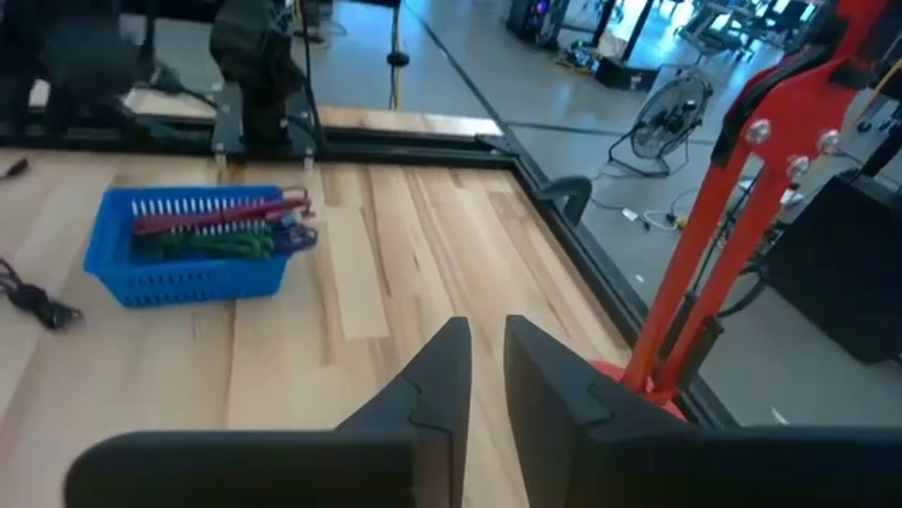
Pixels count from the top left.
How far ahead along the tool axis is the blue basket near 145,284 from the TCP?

Roughly 24.0 cm

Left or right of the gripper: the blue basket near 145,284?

Left

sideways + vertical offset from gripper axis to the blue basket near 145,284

Left by 25.6 cm and down by 9.5 cm

